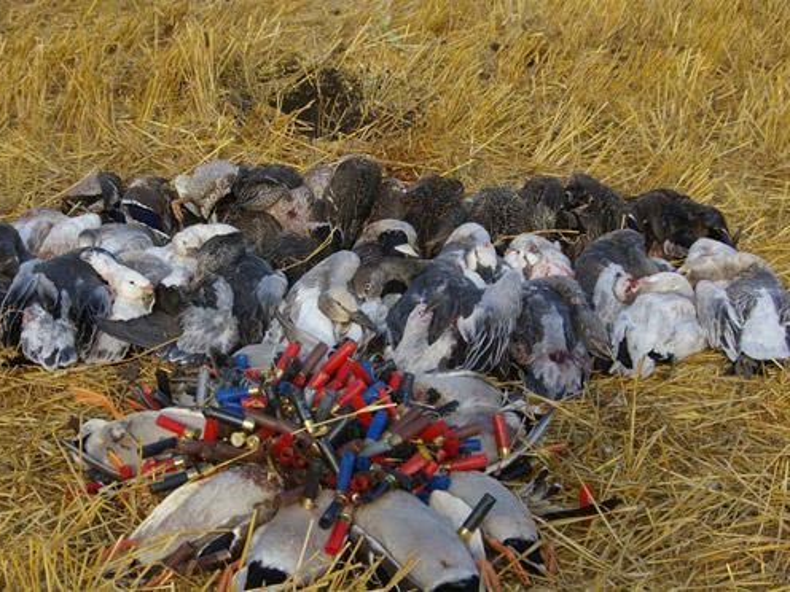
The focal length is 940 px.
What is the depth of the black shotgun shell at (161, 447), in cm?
333.8
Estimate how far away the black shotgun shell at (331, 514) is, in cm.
301.2
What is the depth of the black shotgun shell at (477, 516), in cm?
301.2
